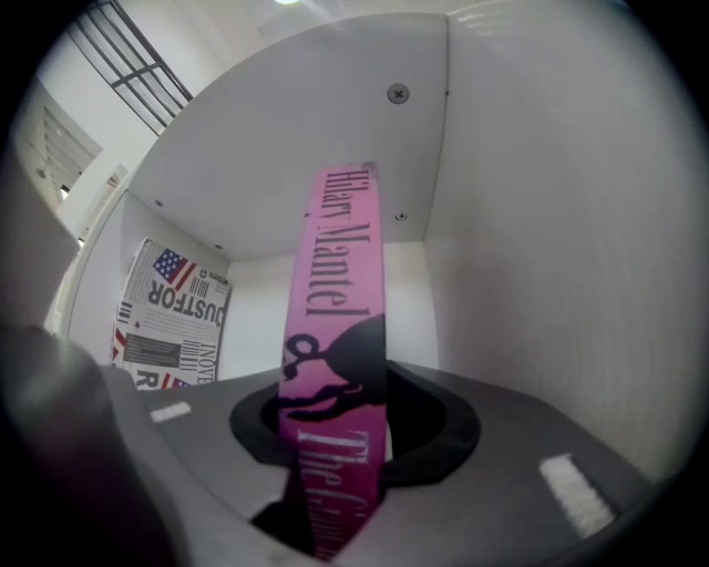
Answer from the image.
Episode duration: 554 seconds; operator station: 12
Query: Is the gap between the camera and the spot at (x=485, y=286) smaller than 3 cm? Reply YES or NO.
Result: NO.
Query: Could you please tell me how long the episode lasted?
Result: The episode lasted 554 seconds.
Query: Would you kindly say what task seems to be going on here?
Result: A gripper seems to be putting a book into a white shelf compartment or taking it out.
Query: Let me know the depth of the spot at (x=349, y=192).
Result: I'd say 9.2 cm.
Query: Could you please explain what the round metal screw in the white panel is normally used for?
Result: A screw is normally used to fasten parts together.
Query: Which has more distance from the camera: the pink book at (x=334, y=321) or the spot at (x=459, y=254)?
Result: Probably the spot at (x=459, y=254).
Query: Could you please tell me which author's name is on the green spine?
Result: The spine is pink; it says Hilary Mantel.
